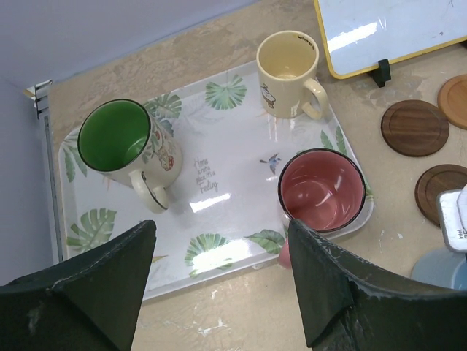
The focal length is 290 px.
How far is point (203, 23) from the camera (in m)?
0.537
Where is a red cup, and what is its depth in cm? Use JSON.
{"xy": [322, 183], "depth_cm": 38.6}
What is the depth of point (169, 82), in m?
0.509
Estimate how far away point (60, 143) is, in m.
0.511
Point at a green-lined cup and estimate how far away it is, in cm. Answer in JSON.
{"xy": [124, 144], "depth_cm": 44.1}
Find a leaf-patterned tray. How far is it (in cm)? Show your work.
Location: (221, 227)
Opposite edges: (64, 234), (341, 130)
Size in the image = sqrt((341 - 64)^2 + (234 - 130)^2) = 296 px
True size: about 45.5 cm
Depth = focal length * true size / size in the image = 290 * 45.5 / 296 = 44.6 cm
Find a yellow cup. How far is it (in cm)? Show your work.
Location: (287, 55)
Opposite edges: (285, 30), (297, 115)
Size in the image = sqrt((297 - 285)^2 + (115 - 30)^2) = 86 px
True size: about 11.8 cm
Depth = focal length * true size / size in the image = 290 * 11.8 / 86 = 39.8 cm
